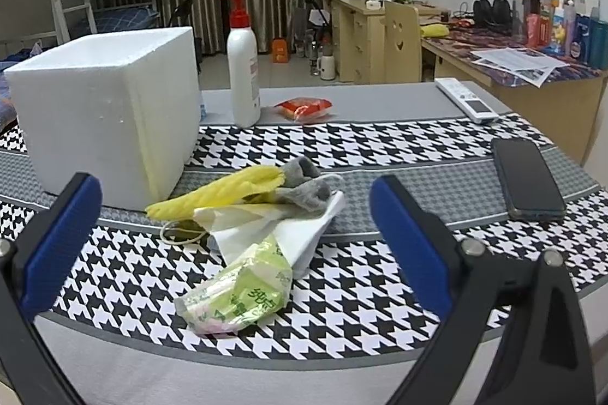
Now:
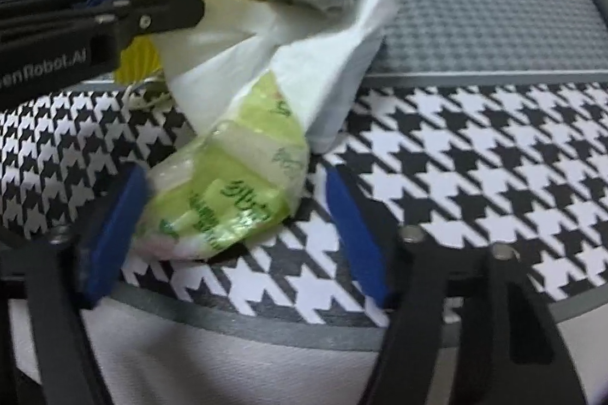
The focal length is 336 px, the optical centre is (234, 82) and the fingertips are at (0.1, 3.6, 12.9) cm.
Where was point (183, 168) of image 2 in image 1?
[224, 283]
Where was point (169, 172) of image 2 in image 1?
[214, 286]
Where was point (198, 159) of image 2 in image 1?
[236, 278]
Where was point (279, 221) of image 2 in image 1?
[277, 310]
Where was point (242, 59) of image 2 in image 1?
[256, 228]
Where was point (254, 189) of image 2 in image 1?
[265, 293]
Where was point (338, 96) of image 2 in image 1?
[309, 250]
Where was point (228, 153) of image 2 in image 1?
[253, 274]
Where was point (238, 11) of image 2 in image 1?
[254, 205]
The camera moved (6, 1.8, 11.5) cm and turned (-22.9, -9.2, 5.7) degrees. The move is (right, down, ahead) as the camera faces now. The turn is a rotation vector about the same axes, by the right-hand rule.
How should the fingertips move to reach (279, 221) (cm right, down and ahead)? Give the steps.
Match in image 1: (277, 310)
Lens distortion: too large to triangulate
Estimated depth ≈ 11.5 cm
Right of the camera ≈ 1.7 cm
Down from the camera ≈ 5.1 cm
From the fingertips = (right, down, depth) - fingertips = (1.7, 5.1, 11.5) - (0.1, 3.6, 12.9) = (1.6, 1.5, -1.4) cm
Between the fingers? maybe
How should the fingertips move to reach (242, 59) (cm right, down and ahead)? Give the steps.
Match in image 1: (256, 228)
Lens distortion: small
Corrected for the turn = (256, 228) rotated by (22.9, 9.2, -5.7) degrees = (315, 82)
Parallax in x = 315 - 242 = 73 px
Pixels from centre = 315 - 234 = 81 px
Depth = (focal length × move right - pixels from centre × move ahead) / parallax = (336 × 6 - 81 × 11.5) / 73 = (2016 - 931.5) / 73 = 1084.5 / 73 = 14.9 cm
Right of the camera = (x - centre x) × depth / focal length = (242 - 234) × 14.9 / 336 = 0.4 cm
Down from the camera = (y - centre y) × depth / focal length = (59 - 82) × 14.9 / 336 = -1.0 cm
From the fingertips = (right, down, depth) - fingertips = (0.4, -1.0, 14.9) - (0.1, 3.6, 12.9) = (0.3, -4.6, 2.0) cm
Between the fingers? no
